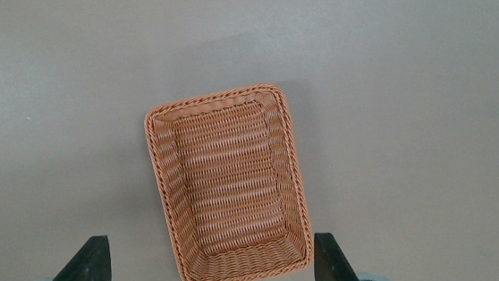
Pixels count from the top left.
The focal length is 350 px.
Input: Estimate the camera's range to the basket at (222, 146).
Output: 0.650 m
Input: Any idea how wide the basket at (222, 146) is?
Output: 0.243 m
